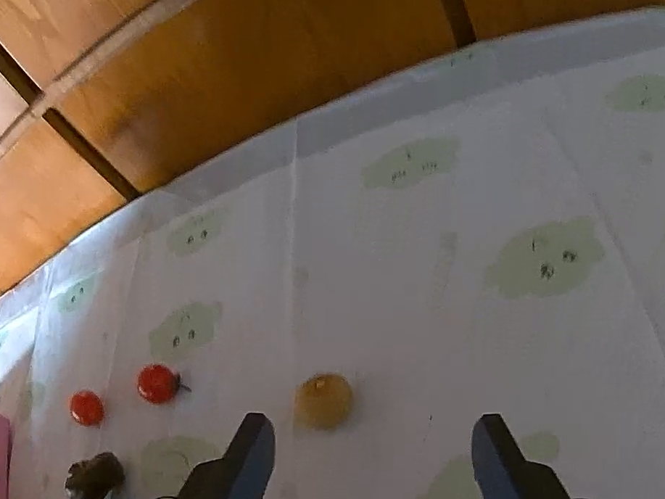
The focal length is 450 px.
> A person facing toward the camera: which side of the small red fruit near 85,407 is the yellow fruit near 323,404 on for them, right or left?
left
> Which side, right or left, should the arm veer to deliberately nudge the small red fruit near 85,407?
left
